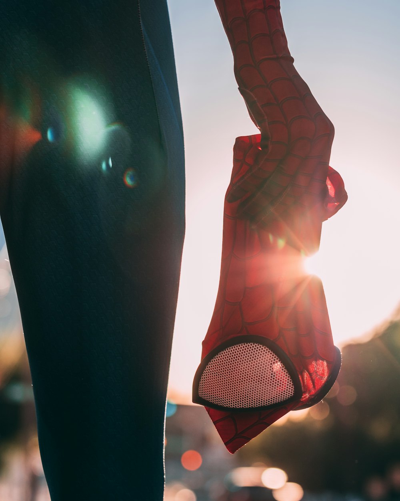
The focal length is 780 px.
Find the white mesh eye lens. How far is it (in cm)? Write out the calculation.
Location: (245, 378)
Opposite edges: (200, 378), (290, 378)
Apparent size = 290 − 200 = 90 px
Real size ≈ 8.2 cm
Distance = focal length × real size ÷ apparent size = 780 × 8.2 ÷ 90 = 71.1 cm
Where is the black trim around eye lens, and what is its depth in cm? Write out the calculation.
Location: (241, 342)
Opposite edges: (194, 376), (295, 370)
Apparent size = √((295 − 194)² + (376 − 370)²) = 101 px
Real size ≈ 9.4 cm
Distance = focal length × real size ÷ apparent size = 780 × 9.4 ÷ 101 = 72.6 cm
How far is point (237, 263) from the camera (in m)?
0.764
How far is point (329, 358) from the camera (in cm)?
75.4
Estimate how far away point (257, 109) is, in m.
0.764
